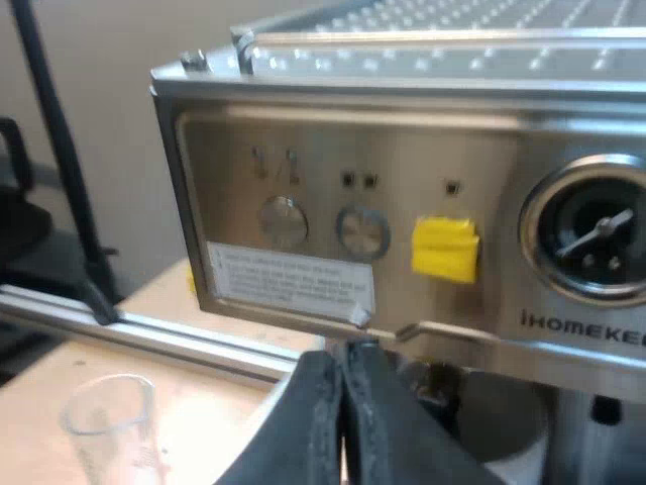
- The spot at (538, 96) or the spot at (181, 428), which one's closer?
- the spot at (538, 96)
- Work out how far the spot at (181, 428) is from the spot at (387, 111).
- 406 mm
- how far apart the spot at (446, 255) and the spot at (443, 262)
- 3 mm
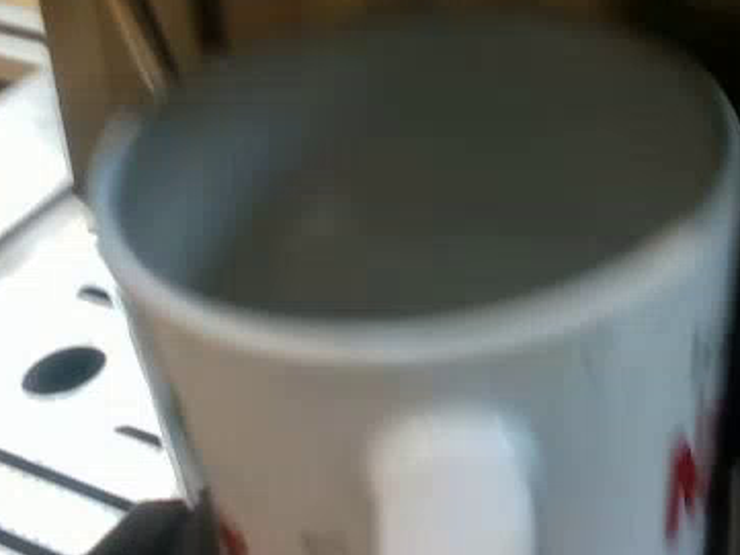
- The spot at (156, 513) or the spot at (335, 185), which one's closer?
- the spot at (156, 513)
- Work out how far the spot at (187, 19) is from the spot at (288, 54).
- 94 mm
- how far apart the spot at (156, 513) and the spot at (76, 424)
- 159 mm
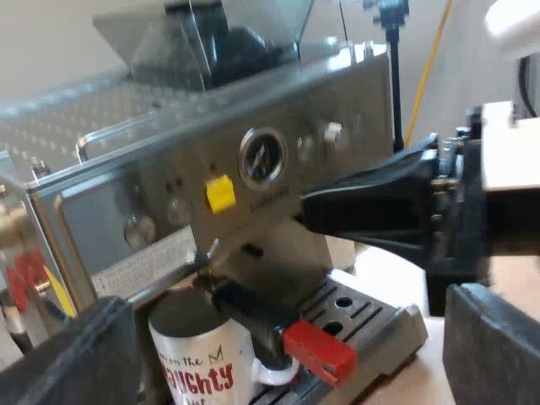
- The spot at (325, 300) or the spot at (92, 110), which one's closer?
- the spot at (92, 110)
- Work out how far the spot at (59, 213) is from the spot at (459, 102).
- 1479 mm
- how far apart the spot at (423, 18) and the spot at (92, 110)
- 1461 mm
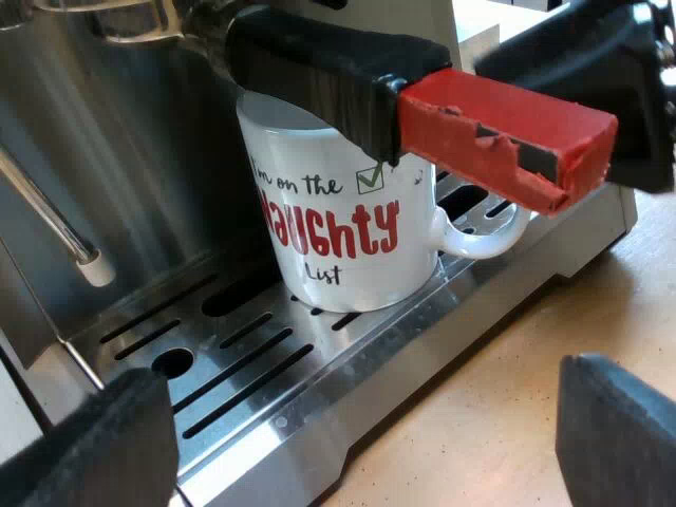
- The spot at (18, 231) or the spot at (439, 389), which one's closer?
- the spot at (18, 231)
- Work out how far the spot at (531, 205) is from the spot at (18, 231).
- 232 mm
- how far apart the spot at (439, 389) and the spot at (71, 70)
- 224 mm
